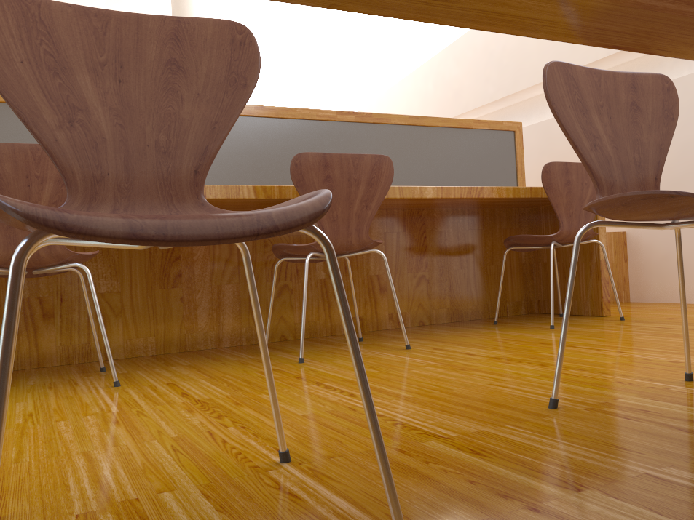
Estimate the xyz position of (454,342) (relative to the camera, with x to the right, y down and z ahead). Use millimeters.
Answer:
(396, 305, 2366)

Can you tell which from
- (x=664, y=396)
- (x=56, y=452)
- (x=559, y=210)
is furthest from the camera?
(x=559, y=210)

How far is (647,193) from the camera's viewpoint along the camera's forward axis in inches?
42.0

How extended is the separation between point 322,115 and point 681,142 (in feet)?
6.44

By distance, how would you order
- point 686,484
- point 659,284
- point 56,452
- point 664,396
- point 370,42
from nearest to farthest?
point 686,484
point 56,452
point 664,396
point 659,284
point 370,42

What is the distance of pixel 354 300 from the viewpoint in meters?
2.56

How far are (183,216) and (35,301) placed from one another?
1975 millimetres

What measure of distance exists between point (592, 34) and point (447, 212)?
242 cm

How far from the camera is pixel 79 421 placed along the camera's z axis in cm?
140

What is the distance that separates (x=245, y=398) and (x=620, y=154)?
3.29ft

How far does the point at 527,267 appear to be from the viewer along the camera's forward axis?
338 cm

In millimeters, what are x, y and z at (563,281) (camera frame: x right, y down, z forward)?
(1079, 109, 3211)

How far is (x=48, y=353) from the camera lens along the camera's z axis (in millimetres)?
2364

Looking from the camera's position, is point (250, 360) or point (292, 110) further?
point (292, 110)

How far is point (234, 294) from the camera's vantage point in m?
2.68

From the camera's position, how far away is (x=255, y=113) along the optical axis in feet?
9.15

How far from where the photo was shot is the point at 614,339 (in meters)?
2.21

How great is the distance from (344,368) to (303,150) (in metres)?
1.28

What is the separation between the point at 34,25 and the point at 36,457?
72cm

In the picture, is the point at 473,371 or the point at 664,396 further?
the point at 473,371

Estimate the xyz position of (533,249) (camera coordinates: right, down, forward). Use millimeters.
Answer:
(879, -51, 3037)

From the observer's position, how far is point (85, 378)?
79.7 inches

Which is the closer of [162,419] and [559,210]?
[162,419]
